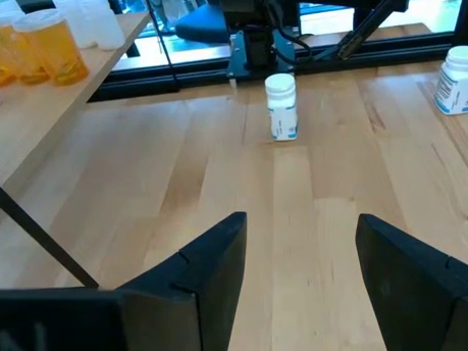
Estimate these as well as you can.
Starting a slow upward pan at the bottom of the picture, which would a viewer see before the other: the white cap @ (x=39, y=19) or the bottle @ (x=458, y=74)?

the bottle

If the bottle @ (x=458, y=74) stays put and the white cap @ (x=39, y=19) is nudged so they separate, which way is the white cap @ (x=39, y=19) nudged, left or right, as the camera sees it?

left

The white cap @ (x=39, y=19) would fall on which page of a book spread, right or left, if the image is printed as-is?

left

